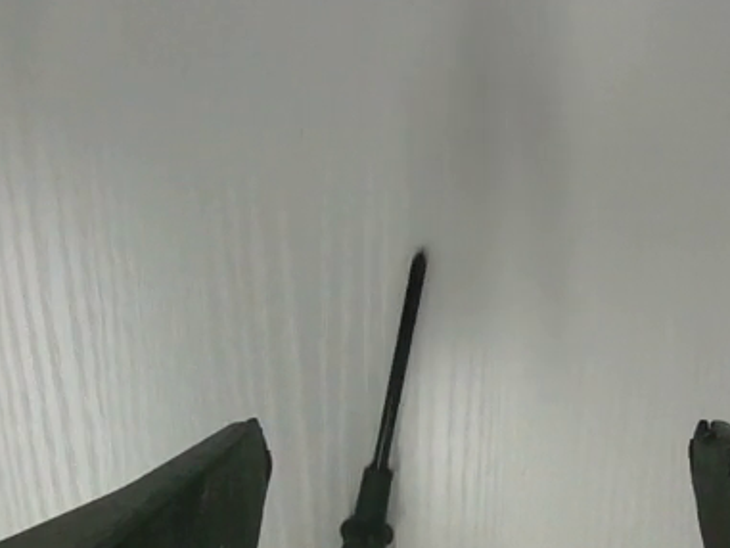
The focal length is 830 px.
### Quick check: how far is the surface at (112, 10) from the surface at (395, 202)? Tell me briefly.
Somewhere around 90 mm.

### Quick check: how far is the surface at (709, 439) from the surface at (658, 37)? Tell me briefly.
Somewhere around 149 mm.

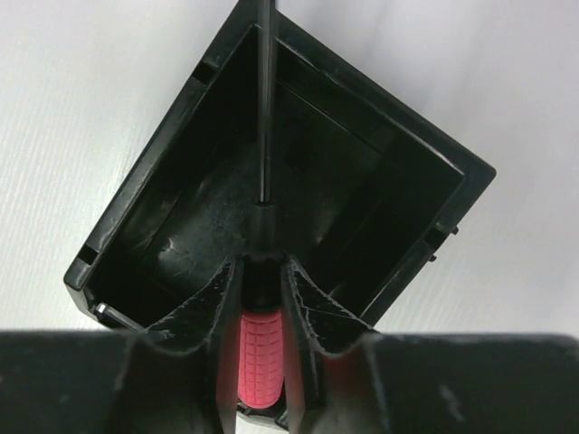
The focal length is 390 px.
### Quick check: how far is the surface at (307, 123) from the surface at (304, 55)? Tell me briefly.
Somewhere around 78 mm.

### Quick check: how far is the surface at (364, 219) from the surface at (204, 304)? Tell me briefly.
Somewhere around 161 mm.

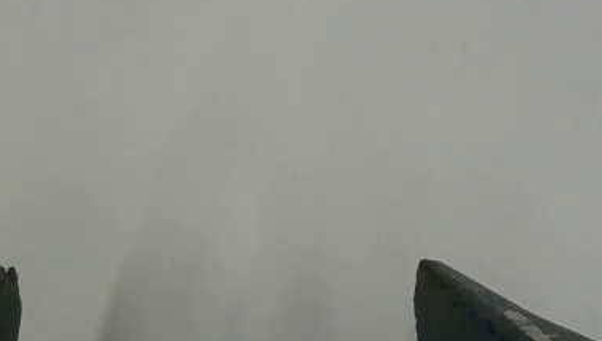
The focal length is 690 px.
### Quick check: how far is the surface at (425, 42) from the surface at (496, 273)? Tell me briefly.
Somewhere around 98 mm.

### Quick check: how far is the surface at (159, 273) from the surface at (311, 246)? Tell me briefly.
Somewhere around 50 mm.

